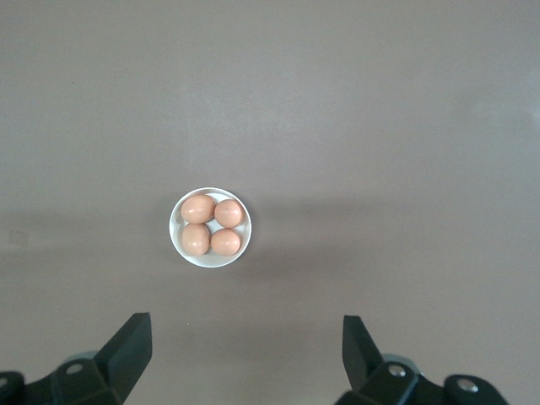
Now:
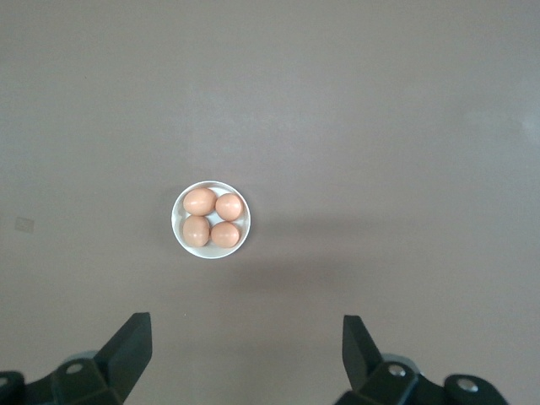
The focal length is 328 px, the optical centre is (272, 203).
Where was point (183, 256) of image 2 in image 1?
[183, 265]
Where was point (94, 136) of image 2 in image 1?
[85, 144]
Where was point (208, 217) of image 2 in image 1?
[208, 224]
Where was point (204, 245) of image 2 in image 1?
[204, 253]
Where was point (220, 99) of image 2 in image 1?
[215, 100]
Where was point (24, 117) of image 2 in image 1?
[11, 127]
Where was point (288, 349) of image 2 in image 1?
[294, 355]
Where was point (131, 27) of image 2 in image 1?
[118, 28]
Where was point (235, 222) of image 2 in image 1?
[236, 228]
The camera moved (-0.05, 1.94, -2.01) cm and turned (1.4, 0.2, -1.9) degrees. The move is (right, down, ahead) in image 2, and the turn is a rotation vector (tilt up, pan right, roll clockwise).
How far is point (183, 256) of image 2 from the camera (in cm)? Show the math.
Same point in image 1: (183, 265)
Lens distortion: small
Without the rotation = (183, 265) rotated by (-1.4, -0.2, 1.9) degrees = (179, 270)
Disparity in y = 270 - 256 = 14 px
Pixels from centre = 270 - 203 = 67 px
Depth = (focal length * move down - pixels from centre * move ahead) / disparity = (328 * 1.94 - 67 * (-2.01)) / 14 = (636.32 - (-134.67)) / 14 = 770.99 / 14 = 55.1 cm
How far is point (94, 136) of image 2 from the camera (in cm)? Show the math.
Same point in image 1: (85, 144)
Lens distortion: small
Without the rotation = (85, 144) rotated by (-1.4, -0.2, 1.9) degrees = (86, 146)
Disparity in y = 146 - 136 = 10 px
Pixels from centre = 146 - 203 = -57 px
Depth = (focal length * move down - pixels from centre * move ahead) / disparity = (328 * 1.94 - (-57) * (-2.01)) / 10 = (636.32 - 114.57) / 10 = 521.75 / 10 = 52.2 cm
